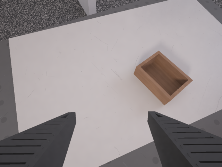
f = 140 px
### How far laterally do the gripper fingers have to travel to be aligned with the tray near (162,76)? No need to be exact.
Close to 0.12 meters right.

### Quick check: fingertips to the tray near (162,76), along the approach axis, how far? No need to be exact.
Close to 0.23 meters.

